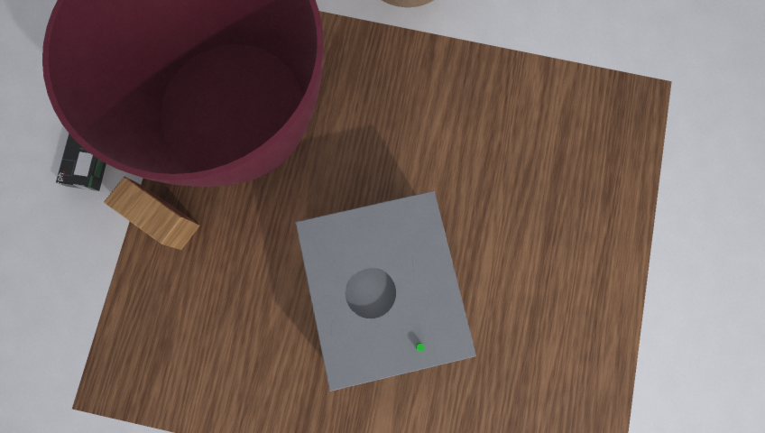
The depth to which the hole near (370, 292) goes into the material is 10 millimetres.
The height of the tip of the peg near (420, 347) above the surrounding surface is 9 millimetres.
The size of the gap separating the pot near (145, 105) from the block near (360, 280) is 44 millimetres.
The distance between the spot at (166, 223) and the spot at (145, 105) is 109 millimetres.
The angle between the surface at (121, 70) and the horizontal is 76°.
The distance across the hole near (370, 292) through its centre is 35 millimetres.
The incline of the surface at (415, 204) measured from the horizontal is 0°.
